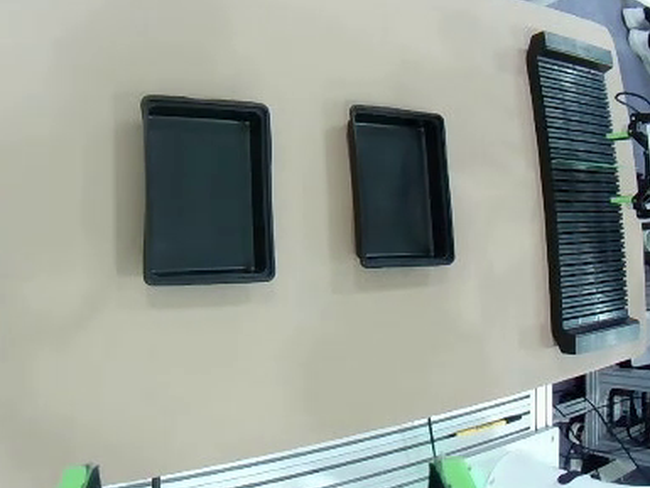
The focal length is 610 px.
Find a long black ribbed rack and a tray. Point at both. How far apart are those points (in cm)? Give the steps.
Long black ribbed rack: pixel (586, 238), depth: about 84.2 cm
Tray: pixel (206, 146), depth: about 63.2 cm
Difference across the image: about 55.8 cm
Depth difference = 84.2 - 63.2 = 21.0 cm
Distance = sqrt(difference across the image^2 + depth difference^2) = sqrt(55.8^2 + 21.0^2) = 59.6 cm
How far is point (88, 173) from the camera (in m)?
0.588
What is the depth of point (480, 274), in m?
0.781
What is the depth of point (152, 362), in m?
0.615
